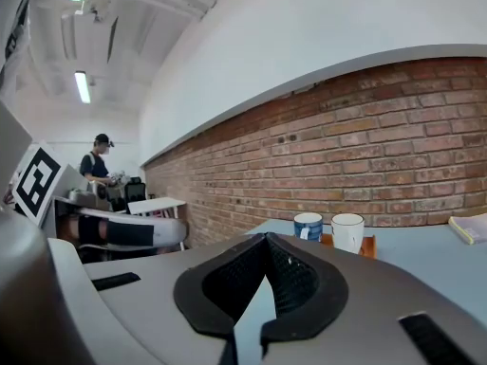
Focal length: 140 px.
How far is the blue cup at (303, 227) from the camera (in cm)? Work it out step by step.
Actual size ≈ 7.1 cm
Opposite edges: (293, 227), (322, 227)
Apparent size = 322 - 293 = 29 px
Depth = focal length × actual size / apparent size = 140 × 7.1 / 29 = 34.3 cm
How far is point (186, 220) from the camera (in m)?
1.583
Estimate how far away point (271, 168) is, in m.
0.793
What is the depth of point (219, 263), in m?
0.063
